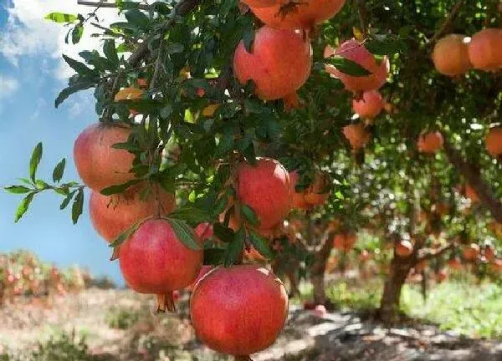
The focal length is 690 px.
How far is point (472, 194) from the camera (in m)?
5.477
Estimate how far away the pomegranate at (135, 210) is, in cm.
122.0
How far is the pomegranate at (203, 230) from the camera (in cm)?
145.7
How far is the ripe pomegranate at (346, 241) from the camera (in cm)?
864.8
